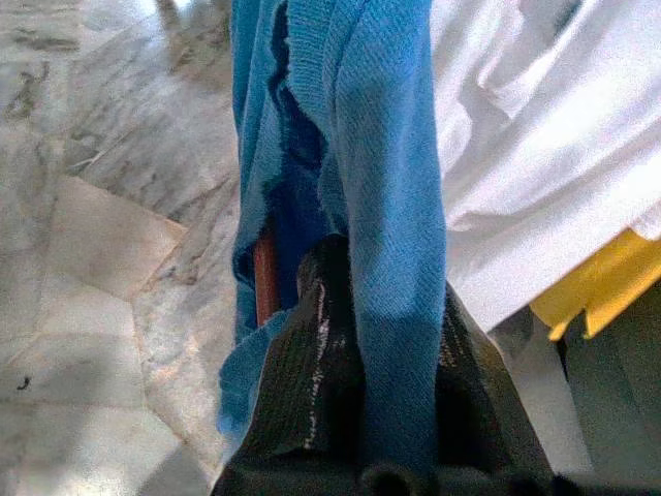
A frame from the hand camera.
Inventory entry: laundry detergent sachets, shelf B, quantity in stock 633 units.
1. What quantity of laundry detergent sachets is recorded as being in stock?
633 units
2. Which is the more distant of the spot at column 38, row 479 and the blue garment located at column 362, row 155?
spot at column 38, row 479
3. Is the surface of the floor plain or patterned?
The floor is patterned, with grey veining and angular shapes.
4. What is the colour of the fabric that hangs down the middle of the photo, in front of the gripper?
The fabric is blue.
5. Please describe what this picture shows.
The picture shows a piece of cloth hanging in front of a dark gripper, with other fabric to the right and a marble-patterned floor to the left.
